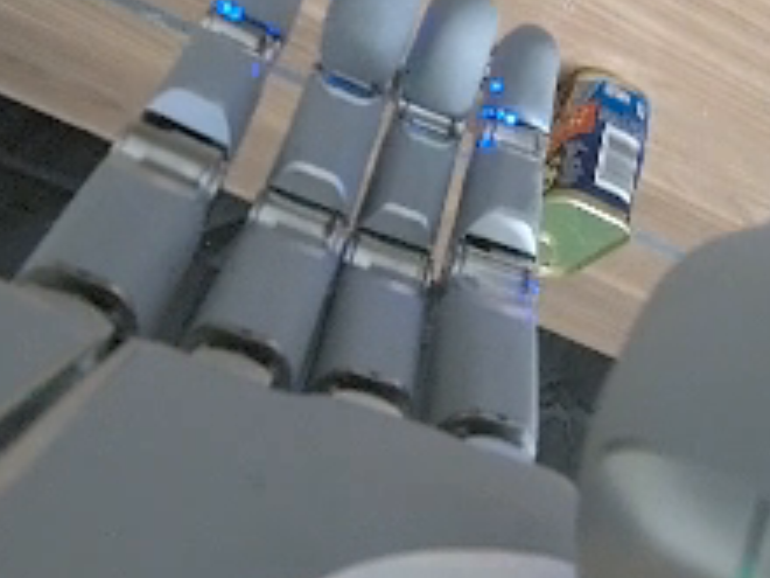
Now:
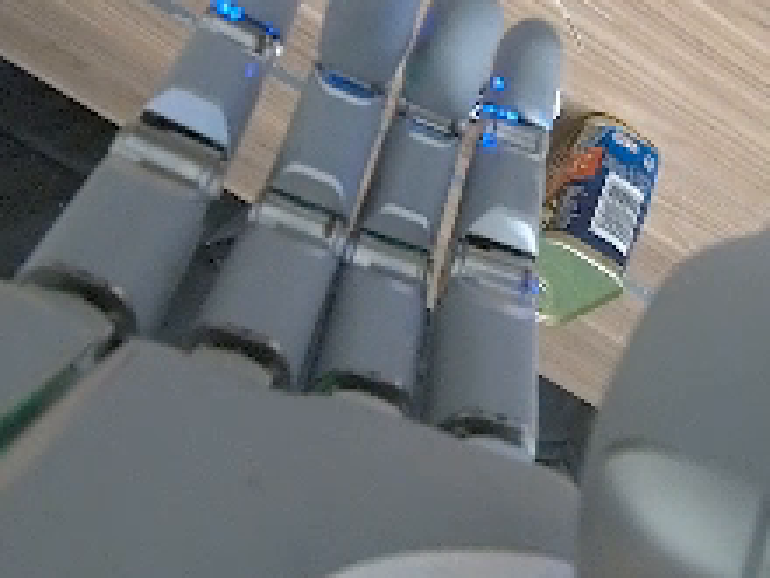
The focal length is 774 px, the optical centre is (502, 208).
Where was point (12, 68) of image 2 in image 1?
out of view
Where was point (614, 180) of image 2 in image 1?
[610, 132]
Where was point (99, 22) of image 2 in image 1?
[57, 27]
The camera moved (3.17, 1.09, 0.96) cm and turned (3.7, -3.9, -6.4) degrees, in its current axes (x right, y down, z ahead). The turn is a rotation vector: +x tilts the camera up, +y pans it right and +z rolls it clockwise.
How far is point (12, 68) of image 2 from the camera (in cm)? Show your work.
In image 1: out of view, so can't triangulate
Depth by eye: about 73.4 cm
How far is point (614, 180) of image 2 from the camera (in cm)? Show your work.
In image 1: (610, 132)
Lens distortion: small
Corrected for the turn = (610, 132) rotated by (-3.7, 3.9, 6.4) degrees = (669, 197)
Disparity in x = 669 - 614 = 55 px
Pixels from centre = 669 - 502 = 167 px
Depth = (focal length * move right - pixels from centre * move ahead) / disparity = (774 * 3.17 - 167 * 0.96) / 55 = (2453.58 - 160.32) / 55 = 2293.26 / 55 = 41.7 cm
